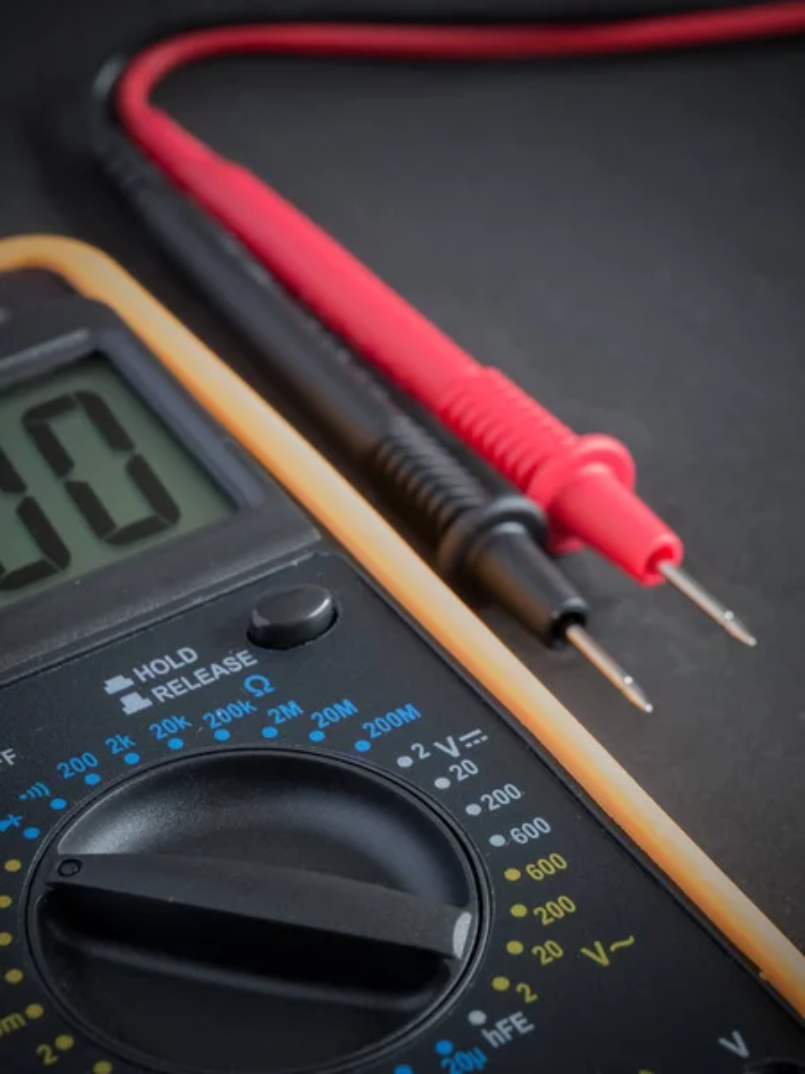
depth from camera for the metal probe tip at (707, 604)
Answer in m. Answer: 0.282 m.
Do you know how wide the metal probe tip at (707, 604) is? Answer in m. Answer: 0.002 m.
